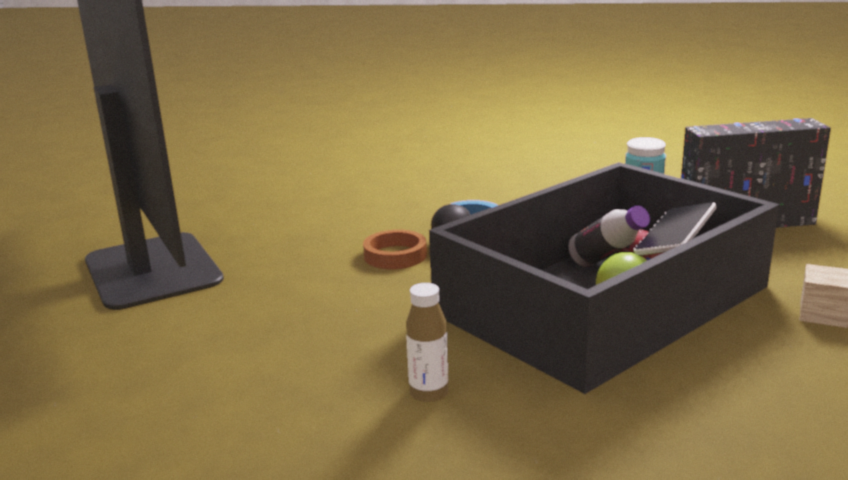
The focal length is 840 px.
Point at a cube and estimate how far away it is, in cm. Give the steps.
Location: (825, 296)
Opposite edges: (822, 323), (829, 267)
Size in the image = √((829 - 822)² + (323 - 267)²) = 56 px
Physical size ≈ 7.1 cm
Depth = focal length · physical size / size in the image = 840 · 7.1 / 56 = 106.5 cm
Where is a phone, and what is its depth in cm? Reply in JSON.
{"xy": [675, 228], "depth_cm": 109.2}
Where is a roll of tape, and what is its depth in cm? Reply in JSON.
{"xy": [395, 240], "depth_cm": 132.0}
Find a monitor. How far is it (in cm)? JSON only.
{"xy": [137, 167], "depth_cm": 115.0}
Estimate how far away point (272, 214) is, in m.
1.47
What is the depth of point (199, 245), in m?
1.33
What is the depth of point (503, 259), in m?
0.97
